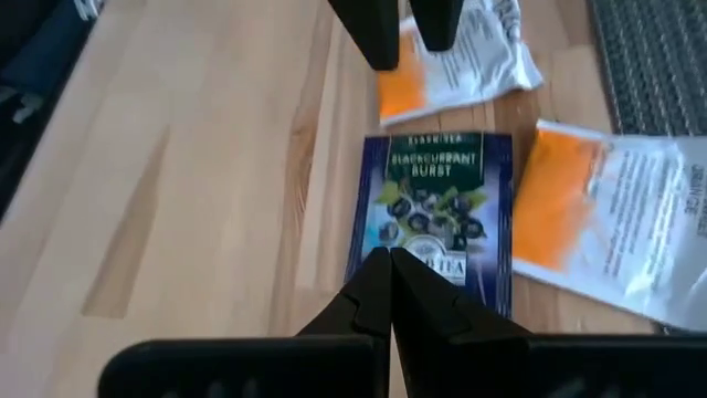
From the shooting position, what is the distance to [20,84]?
986 mm

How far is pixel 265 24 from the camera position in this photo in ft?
0.780

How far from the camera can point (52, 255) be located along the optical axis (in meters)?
0.216

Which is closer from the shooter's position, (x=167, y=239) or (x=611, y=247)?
(x=611, y=247)

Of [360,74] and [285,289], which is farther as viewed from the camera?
[360,74]

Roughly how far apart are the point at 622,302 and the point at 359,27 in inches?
5.05

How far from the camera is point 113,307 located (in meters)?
0.187

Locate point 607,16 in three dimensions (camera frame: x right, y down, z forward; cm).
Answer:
(11.4, -8.5, 16.3)

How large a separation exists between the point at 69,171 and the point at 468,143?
263 mm

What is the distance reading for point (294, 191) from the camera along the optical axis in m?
0.179

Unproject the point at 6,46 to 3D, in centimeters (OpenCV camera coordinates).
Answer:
(-96.0, -41.7, 96.6)

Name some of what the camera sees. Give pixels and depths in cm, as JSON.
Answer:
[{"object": "wooden table", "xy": [200, 166], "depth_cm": 20.6}, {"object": "dark blue blackcurrant tea sachet", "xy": [433, 207], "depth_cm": 15.0}]

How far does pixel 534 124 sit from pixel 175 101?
8.58 inches

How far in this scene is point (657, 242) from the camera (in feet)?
0.395

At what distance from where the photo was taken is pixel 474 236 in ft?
0.459

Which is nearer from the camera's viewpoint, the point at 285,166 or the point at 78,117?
the point at 285,166

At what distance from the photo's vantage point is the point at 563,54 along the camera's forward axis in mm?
162

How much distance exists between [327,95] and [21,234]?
223 mm
